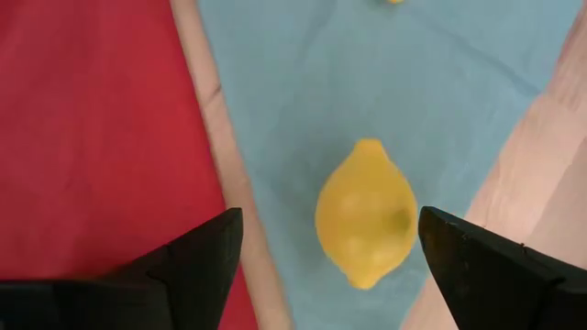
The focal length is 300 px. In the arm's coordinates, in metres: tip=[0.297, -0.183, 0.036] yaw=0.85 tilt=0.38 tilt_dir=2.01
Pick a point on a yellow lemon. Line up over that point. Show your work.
Yellow lemon: pixel (364, 213)
Where the gripper would land: (315, 214)
Error right in the image ≈ 0.017 m
Error up in the image ≈ 0.002 m
Image right, in the arm's axes = (cos(yaw), sin(yaw)) = (cos(0.85), sin(0.85)) = (0.660, 0.751)
Image up, in the arm's axes = (-sin(yaw), cos(yaw)) = (-0.751, 0.660)
Move = error right · image right + error up · image up = 0.017 · (0.660, 0.751) + 0.002 · (-0.751, 0.660) = (0.010, 0.014) m
Goal = tip + move = (0.297, -0.183) + (0.010, 0.014) = (0.307, -0.169) m
Distance to move = √(0.010² + 0.014²) = 0.017 m
Lined up before moving (within 0.02 m)? 0.017 < 0.02, so yes
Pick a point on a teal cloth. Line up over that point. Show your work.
Teal cloth: pixel (303, 82)
Where the gripper would land: (315, 214)
Error right in the image ≈ -0.002 m
Error up in the image ≈ 0.060 m
Image right, in the arm's axes = (cos(yaw), sin(yaw)) = (cos(0.85), sin(0.85)) = (0.660, 0.751)
Image up, in the arm's axes = (-sin(yaw), cos(yaw)) = (-0.751, 0.660)
Move = error right · image right + error up · image up = -0.002 · (0.660, 0.751) + 0.060 · (-0.751, 0.660) = (-0.046, 0.038) m
Goal = tip + move = (0.297, -0.183) + (-0.046, 0.038) = (0.251, -0.145) m
Distance to move = √((-0.046)² + 0.038²) = 0.060 m
Lined up before moving (within 0.02 m)? 0.060 ≥ 0.02, so no
